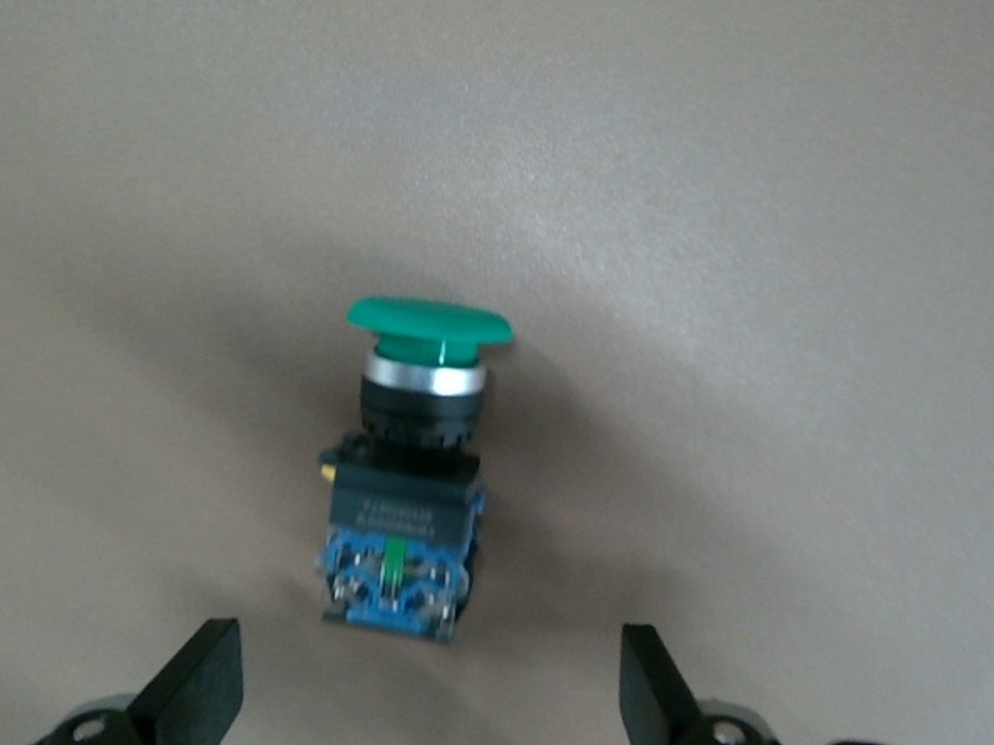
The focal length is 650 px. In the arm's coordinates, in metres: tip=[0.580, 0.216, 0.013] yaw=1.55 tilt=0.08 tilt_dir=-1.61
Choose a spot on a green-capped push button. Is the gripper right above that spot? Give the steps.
Green-capped push button: pixel (420, 333)
Spot straight below the gripper: (436, 640)
Offset right in the picture ≈ -0.001 m
Offset up in the picture ≈ 0.077 m
Picture right, in the arm's axes = (cos(yaw), sin(yaw)) = (cos(1.55), sin(1.55)) = (0.021, 1.000)
Picture up, in the arm's axes = (-sin(yaw), cos(yaw)) = (-1.000, 0.021)
Move = offset right · picture right + offset up · picture up = -0.001 · (0.021, 1.000) + 0.077 · (-1.000, 0.021) = (-0.077, 0.001) m
Target = tip + move = (0.580, 0.216) + (-0.077, 0.001) = (0.503, 0.217) m
Distance to move = √((-0.077)² + 0.001²) = 0.077 m
Lined up (within 0.02 m)? 0.077 ≥ 0.02, so no
